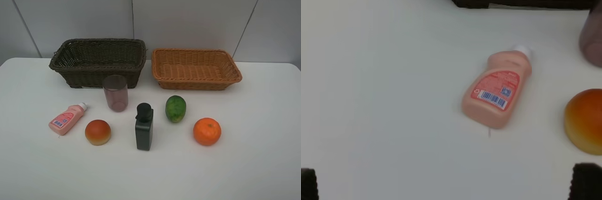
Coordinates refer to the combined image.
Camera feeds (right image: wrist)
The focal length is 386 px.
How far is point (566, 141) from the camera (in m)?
0.425
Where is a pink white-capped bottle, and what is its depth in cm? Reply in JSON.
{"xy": [496, 88], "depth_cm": 42.5}
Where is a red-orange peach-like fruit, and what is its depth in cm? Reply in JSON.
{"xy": [599, 120], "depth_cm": 39.7}
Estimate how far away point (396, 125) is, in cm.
42.9
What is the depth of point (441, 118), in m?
0.437
